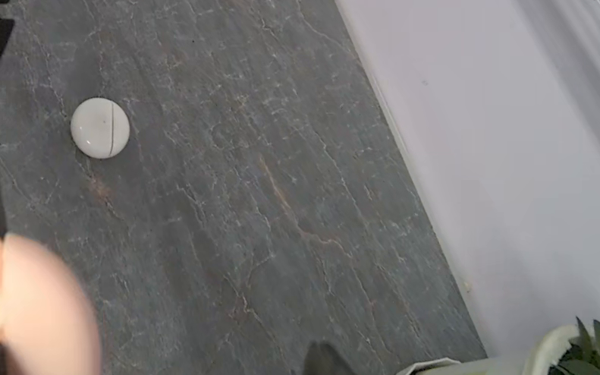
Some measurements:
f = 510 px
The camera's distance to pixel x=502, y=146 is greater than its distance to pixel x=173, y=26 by 3.8 in.
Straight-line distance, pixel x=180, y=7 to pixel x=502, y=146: 13.9 in.
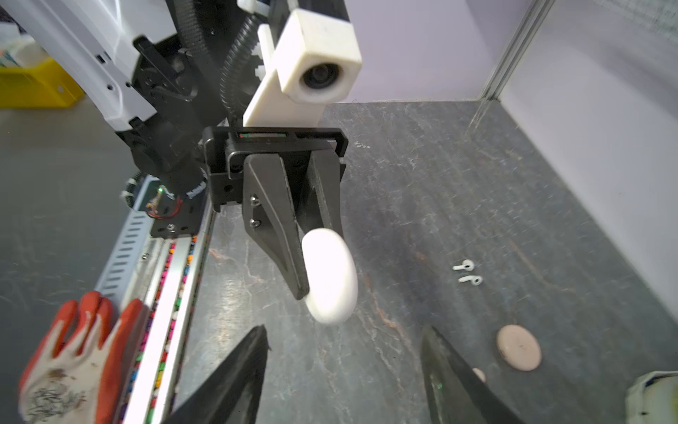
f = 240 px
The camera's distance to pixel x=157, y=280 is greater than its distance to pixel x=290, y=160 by 7.3 in.
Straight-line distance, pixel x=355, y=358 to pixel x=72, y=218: 19.4 in.
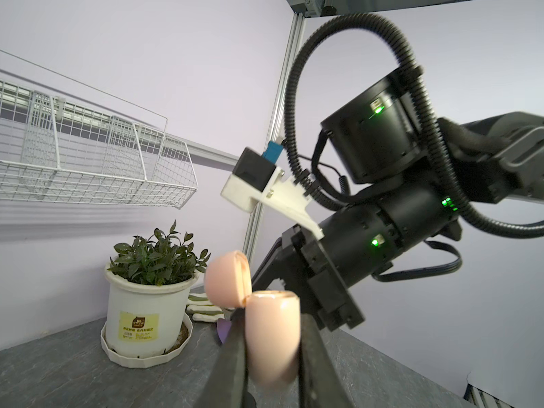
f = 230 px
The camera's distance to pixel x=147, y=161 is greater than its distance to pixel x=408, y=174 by 13.0 in.
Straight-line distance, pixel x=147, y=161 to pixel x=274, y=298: 21.0 in.
